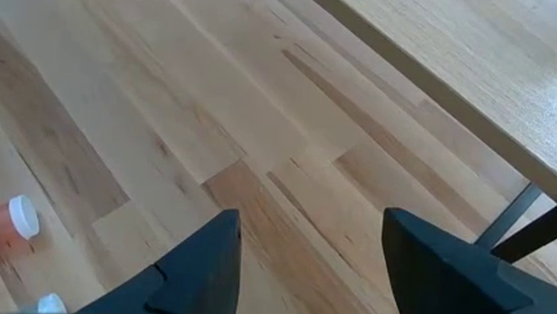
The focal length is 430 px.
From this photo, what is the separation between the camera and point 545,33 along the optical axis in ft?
0.680

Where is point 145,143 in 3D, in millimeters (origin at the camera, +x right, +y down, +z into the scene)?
(-99, -10, 317)

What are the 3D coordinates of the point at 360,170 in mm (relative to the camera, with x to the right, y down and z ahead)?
(62, 10, 326)

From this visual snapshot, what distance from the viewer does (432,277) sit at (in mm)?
80

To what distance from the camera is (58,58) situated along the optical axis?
350 millimetres

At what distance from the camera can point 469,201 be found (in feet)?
1.062

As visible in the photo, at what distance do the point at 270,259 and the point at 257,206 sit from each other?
39mm

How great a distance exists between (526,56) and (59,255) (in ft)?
0.933

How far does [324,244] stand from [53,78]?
0.817ft

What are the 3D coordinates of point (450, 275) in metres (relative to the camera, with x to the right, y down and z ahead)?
(0.030, 0.020, 0.073)

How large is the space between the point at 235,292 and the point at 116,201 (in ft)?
0.720

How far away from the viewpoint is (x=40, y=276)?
0.260 m

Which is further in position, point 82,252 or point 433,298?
point 82,252

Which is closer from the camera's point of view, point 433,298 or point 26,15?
point 433,298

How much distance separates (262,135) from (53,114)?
16.0 cm

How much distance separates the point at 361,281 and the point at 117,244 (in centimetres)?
16.1

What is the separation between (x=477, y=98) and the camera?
0.179 m

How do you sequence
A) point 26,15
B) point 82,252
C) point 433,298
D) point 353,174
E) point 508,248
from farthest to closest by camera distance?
point 26,15, point 353,174, point 82,252, point 508,248, point 433,298

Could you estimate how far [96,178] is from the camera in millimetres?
298

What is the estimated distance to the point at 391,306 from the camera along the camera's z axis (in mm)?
276

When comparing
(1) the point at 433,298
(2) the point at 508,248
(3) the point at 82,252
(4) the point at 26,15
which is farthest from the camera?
(4) the point at 26,15

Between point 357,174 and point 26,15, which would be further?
point 26,15

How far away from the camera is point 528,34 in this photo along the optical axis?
0.205 meters
